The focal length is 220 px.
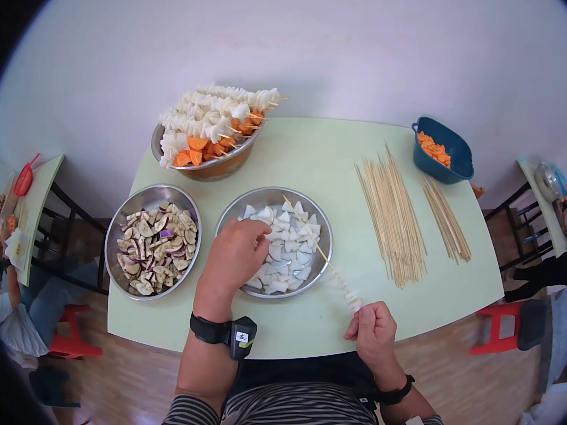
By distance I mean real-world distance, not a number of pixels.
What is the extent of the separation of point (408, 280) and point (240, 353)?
342mm

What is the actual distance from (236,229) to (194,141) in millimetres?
173

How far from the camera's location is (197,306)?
0.28 metres

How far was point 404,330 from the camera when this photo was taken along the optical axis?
0.39 m

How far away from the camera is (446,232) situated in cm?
42.3

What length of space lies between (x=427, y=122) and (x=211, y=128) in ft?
1.96

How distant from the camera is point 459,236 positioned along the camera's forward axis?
16.16 inches

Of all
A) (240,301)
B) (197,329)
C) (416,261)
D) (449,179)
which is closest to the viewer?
(197,329)

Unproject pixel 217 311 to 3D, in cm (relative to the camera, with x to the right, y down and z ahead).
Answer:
(-9.4, 13.6, 27.2)

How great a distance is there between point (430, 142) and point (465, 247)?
322mm

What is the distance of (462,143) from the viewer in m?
0.47

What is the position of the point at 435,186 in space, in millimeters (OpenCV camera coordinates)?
(404, -71, 480)

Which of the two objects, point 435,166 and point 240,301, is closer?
point 240,301

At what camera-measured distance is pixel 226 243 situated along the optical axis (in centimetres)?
29.6

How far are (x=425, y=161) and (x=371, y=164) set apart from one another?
15.2 centimetres

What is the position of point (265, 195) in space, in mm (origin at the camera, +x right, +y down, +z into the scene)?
(-37, -36, 457)

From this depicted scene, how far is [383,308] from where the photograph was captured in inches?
11.28

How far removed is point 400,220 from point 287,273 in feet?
0.89

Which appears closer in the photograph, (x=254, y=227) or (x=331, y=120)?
(x=254, y=227)

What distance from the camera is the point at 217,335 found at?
0.873ft

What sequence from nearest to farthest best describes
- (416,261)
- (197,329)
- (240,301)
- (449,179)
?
1. (197,329)
2. (240,301)
3. (416,261)
4. (449,179)

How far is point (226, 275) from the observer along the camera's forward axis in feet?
0.91

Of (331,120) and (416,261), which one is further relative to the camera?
(331,120)
